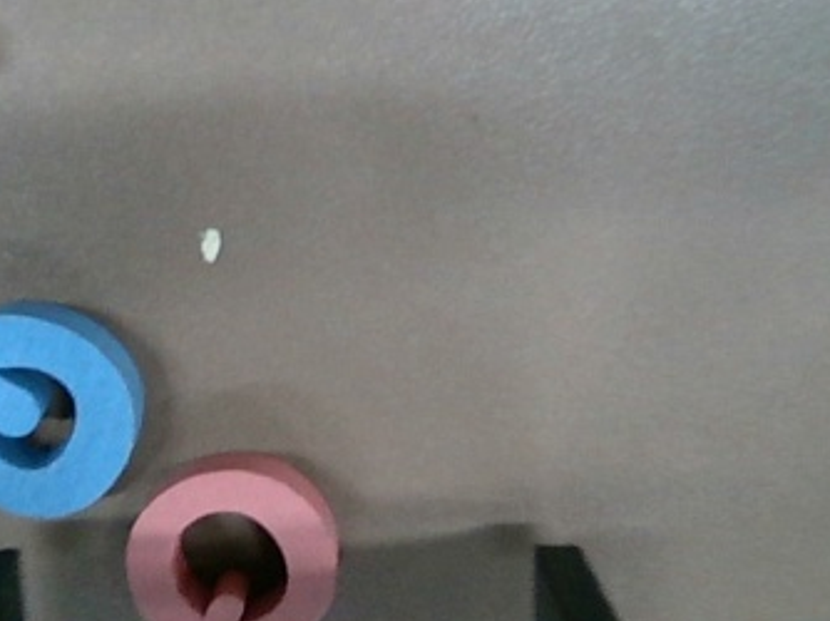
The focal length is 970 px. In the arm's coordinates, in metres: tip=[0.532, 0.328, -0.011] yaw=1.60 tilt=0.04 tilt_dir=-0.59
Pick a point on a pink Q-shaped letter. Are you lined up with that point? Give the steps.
Pink Q-shaped letter: pixel (227, 560)
Going straight down, the gripper lands at: (278, 572)
Error right in the picture ≈ -0.007 m
Error up in the picture ≈ 0.007 m
Picture right, in the arm's axes = (cos(yaw), sin(yaw)) = (cos(1.60), sin(1.60)) = (-0.029, 1.000)
Picture up, in the arm's axes = (-sin(yaw), cos(yaw)) = (-1.000, -0.029)
Move = error right * picture right + error up * picture up = -0.007 * (-0.029, 1.000) + 0.007 * (-1.000, -0.029) = (-0.007, -0.007) m
Target = tip + move = (0.532, 0.328) + (-0.007, -0.007) = (0.525, 0.321) m
Distance to move = sqrt((-0.007)^2 + (-0.007)^2) = 0.010 m
Lined up (within 0.02 m)? 0.010 < 0.02, so yes
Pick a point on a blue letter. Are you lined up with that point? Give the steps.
Blue letter: pixel (31, 406)
Going straight down, the gripper lands at: (278, 572)
Error right in the picture ≈ -0.035 m
Error up in the picture ≈ 0.035 m
Picture right, in the arm's axes = (cos(yaw), sin(yaw)) = (cos(1.60), sin(1.60)) = (-0.029, 1.000)
Picture up, in the arm's axes = (-sin(yaw), cos(yaw)) = (-1.000, -0.029)
Move = error right * picture right + error up * picture up = -0.035 * (-0.029, 1.000) + 0.035 * (-1.000, -0.029) = (-0.034, -0.036) m
Target = tip + move = (0.532, 0.328) + (-0.034, -0.036) = (0.498, 0.292) m
Distance to move = sqrt((-0.034)^2 + (-0.036)^2) = 0.050 m
Lined up (within 0.02 m)? 0.050 >= 0.02, so no
